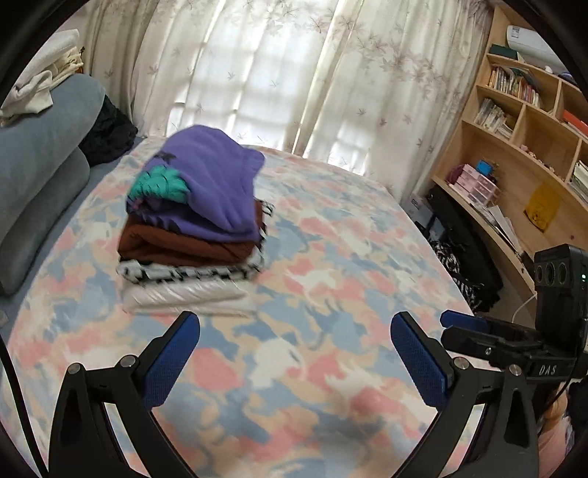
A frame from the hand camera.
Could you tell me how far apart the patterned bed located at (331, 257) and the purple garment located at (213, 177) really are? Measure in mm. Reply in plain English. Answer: Approximately 430mm.
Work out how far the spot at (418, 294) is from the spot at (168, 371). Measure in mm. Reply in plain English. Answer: Around 771mm, point to point.
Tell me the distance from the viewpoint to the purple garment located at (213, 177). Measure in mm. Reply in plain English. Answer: About 354mm from the camera.
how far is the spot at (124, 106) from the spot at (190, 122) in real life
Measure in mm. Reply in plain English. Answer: Somewhere around 457mm.
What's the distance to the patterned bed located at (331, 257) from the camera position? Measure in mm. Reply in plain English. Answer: The depth is 672mm.
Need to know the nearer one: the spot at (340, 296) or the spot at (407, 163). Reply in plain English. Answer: The spot at (340, 296) is nearer.
